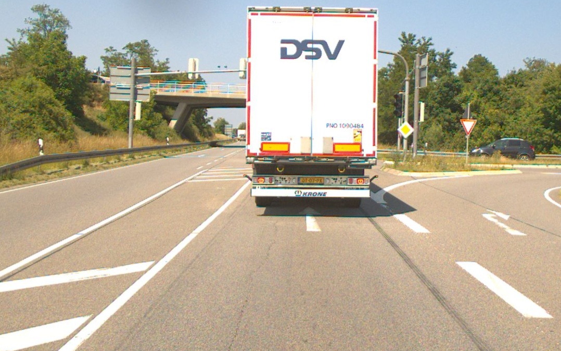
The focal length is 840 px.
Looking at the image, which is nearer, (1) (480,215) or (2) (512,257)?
(2) (512,257)

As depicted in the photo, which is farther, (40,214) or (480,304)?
(40,214)

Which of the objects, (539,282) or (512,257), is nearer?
(539,282)

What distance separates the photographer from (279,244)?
460 inches

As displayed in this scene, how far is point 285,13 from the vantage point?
53.1 ft

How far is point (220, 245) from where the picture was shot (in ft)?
38.0

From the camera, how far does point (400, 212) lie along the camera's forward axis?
1716 centimetres

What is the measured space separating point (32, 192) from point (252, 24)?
872 centimetres

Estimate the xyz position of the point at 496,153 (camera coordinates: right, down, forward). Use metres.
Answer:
(12.71, -1.23, 49.07)

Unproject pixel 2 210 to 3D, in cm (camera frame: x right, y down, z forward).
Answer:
(-549, 65, 1689)

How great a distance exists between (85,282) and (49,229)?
16.9 ft

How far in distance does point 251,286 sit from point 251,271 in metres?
0.91

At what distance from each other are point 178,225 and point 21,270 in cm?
480

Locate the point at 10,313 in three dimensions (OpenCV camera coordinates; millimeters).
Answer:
(-2245, 1088, 7151)

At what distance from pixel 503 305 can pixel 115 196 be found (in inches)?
561

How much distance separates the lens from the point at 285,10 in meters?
16.1

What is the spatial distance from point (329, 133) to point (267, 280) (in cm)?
787

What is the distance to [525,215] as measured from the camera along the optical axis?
1694 centimetres

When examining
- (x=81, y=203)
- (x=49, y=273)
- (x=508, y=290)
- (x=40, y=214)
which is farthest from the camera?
(x=81, y=203)

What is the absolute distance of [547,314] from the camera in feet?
24.0

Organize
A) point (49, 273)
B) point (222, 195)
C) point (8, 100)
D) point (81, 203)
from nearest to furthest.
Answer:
point (49, 273)
point (81, 203)
point (222, 195)
point (8, 100)

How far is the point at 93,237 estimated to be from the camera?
12.4 m

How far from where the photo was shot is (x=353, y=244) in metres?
11.9
